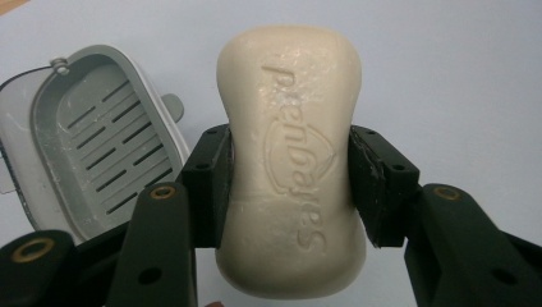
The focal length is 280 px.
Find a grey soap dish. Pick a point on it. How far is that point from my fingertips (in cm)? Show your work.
Where the fingertips would meet: at (283, 141), depth ~ 10.8 cm
Grey soap dish: at (95, 145), depth ~ 17.8 cm
Ahead = object depth - fingertip depth = 17.8 - 10.8 = 7.0 cm
Right of the fingertips ~ -11.8 cm
Down from the fingertips ~ -0.1 cm
Total distance = sqrt(ahead**2 + right**2 + down**2) = sqrt(7.0**2 + (-11.8)**2 + (-0.1)**2) = 13.7 cm
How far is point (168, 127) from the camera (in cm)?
15.6
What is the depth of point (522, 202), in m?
0.21
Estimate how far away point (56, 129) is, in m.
0.18
